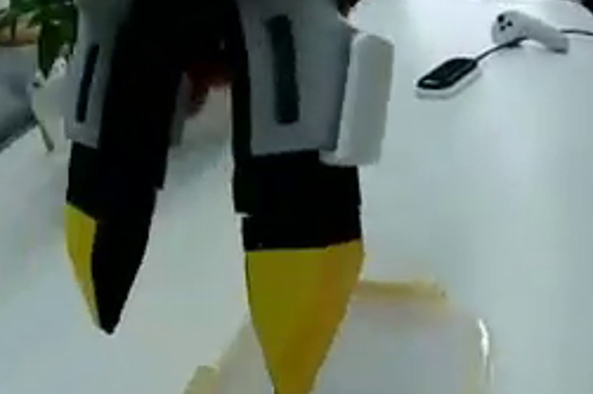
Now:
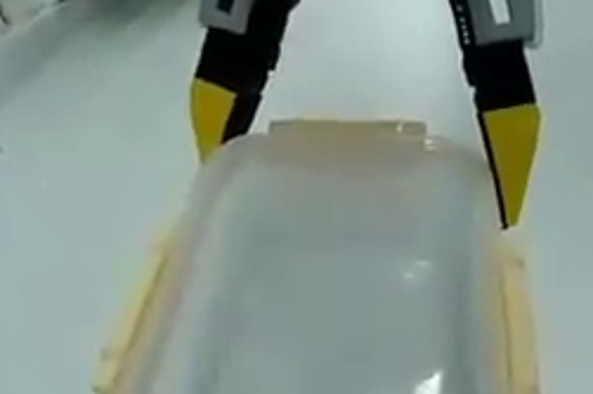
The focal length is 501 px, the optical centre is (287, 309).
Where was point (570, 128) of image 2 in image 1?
out of view
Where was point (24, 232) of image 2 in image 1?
out of view
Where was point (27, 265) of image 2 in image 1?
out of view
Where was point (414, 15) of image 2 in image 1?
[444, 197]
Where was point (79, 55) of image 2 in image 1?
hidden
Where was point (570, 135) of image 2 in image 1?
out of view
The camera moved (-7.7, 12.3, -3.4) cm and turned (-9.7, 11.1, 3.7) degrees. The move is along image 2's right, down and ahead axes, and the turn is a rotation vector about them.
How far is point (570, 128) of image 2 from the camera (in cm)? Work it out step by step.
Same point in image 1: out of view, so can't triangulate
Estimated depth ≈ 28.1 cm
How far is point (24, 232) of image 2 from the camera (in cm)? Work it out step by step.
Same point in image 1: out of view, so can't triangulate
Estimated depth ≈ 29.2 cm
